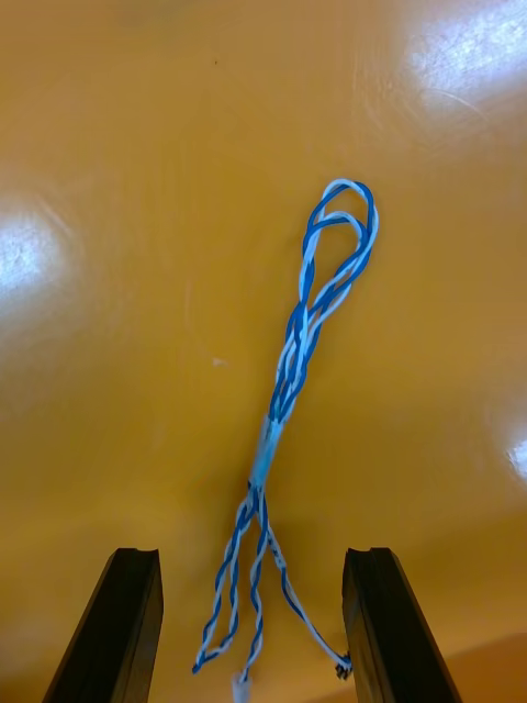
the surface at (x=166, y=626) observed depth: 13.6 centimeters
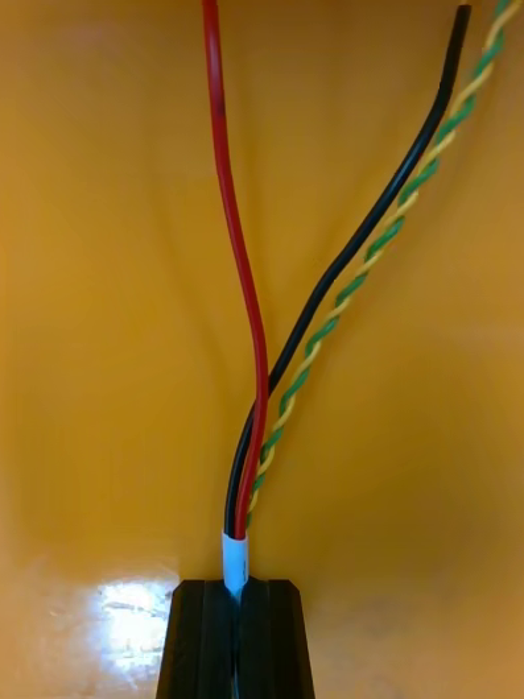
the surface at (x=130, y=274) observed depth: 8.7 centimeters
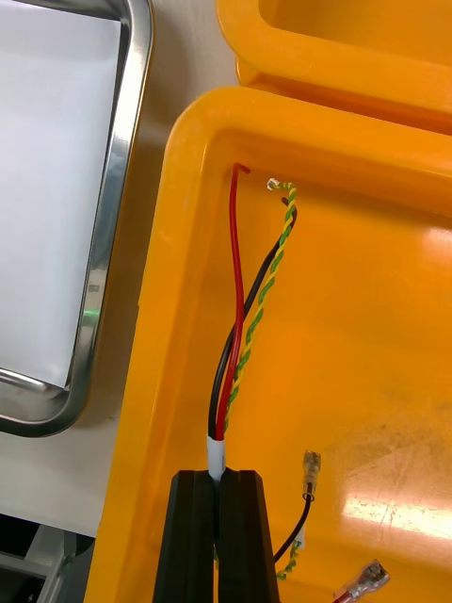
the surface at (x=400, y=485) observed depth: 24.4 centimeters
